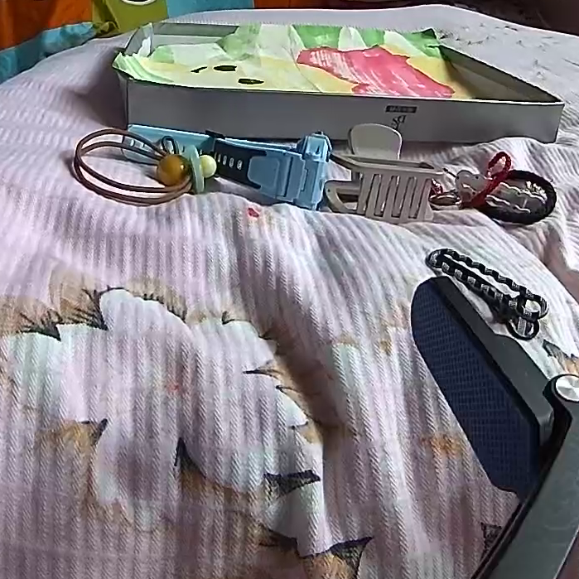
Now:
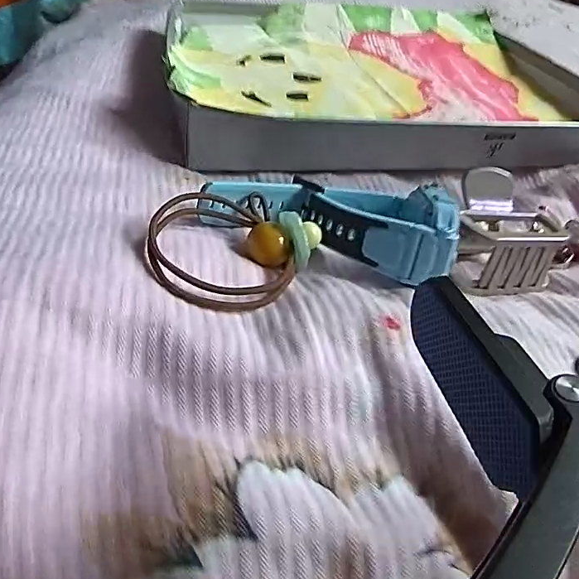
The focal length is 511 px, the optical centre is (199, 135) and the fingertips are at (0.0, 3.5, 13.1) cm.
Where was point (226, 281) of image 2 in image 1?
[131, 184]
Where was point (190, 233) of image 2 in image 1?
[113, 161]
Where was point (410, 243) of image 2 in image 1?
[283, 167]
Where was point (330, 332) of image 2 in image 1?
[201, 216]
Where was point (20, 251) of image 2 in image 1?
out of view
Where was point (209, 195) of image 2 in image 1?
[130, 133]
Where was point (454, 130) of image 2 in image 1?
[358, 101]
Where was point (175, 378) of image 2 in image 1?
[75, 233]
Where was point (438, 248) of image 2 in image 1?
[307, 170]
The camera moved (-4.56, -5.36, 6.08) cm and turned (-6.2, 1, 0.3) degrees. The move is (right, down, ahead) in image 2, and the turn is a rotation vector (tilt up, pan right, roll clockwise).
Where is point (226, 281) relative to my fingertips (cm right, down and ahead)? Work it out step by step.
Same point in image 1: (131, 184)
Lens distortion: small
With the camera's turn undone = (131, 184) rotated by (6.2, -1, -0.3) degrees = (122, 129)
Disparity in y = 129 − 281 = -152 px
Pixels from centre = 129 − 135 = -6 px
Depth = (focal length × move down − pixels from centre × move ahead) / disparity = (511 × (-5.36) − (-6) × 6.08) / (-152) = (-2738.96 − (-36.48)) / (-152) = -2702.48 / (-152) = 17.8 cm
Right of the camera ≈ 1.0 cm
Down from the camera ≈ 5.3 cm
From the fingertips = (right, down, depth) − fingertips = (1.0, 5.3, 17.8) − (0.0, 3.5, 13.1) = (1.0, 1.8, 4.7) cm
Would closing now pinch that exact spot? no
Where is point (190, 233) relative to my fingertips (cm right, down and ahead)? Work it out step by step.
Same point in image 1: (113, 161)
Lens distortion: small
With the camera's turn undone = (113, 161) rotated by (6.2, -1, -0.3) degrees = (104, 106)
Disparity in y = 106 − 233 = -127 px
Pixels from centre = 106 − 135 = -29 px
Depth = (focal length × move down − pixels from centre × move ahead) / disparity = (511 × (-5.36) − (-29) × 6.08) / (-127) = (-2738.96 − (-176.32)) / (-127) = -2562.64 / (-127) = 20.2 cm
Right of the camera = (x − centre x) × depth / focal length = (190 − 199) × 20.2 / 511 = -0.4 cm
Down from the camera = (y − centre y) × depth / focal length = (233 − 135) × 20.2 / 511 = 3.9 cm
From the fingertips = (right, down, depth) − fingertips = (-0.4, 3.9, 20.2) − (0.0, 3.5, 13.1) = (-0.4, 0.4, 7.1) cm
Would closing now pinch that exact spot? no
